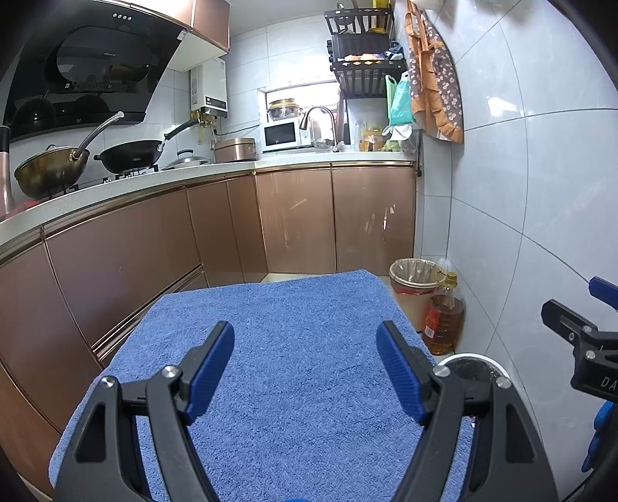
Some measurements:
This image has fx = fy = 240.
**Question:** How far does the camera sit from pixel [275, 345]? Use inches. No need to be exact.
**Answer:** The camera is 15in from pixel [275, 345].

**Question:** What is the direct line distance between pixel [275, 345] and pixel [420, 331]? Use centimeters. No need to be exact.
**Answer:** Somewhere around 83cm.

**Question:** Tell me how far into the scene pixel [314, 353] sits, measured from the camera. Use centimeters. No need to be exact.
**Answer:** Roughly 36cm from the viewpoint.

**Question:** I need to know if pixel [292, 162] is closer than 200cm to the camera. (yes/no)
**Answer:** yes

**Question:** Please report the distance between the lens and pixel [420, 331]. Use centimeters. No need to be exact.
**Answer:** Somewhere near 96cm.

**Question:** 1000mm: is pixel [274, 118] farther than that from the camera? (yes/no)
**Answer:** yes

